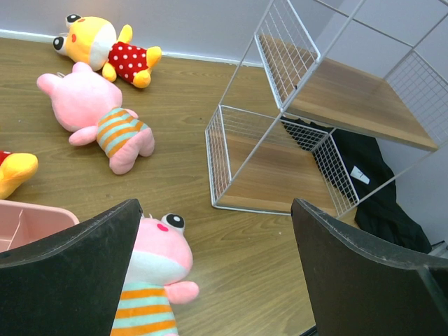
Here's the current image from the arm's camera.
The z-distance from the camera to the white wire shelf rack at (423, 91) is 71.5 cm.
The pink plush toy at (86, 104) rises 8.6 cm from the floor.
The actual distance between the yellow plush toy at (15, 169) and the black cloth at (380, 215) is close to 71.6 cm.
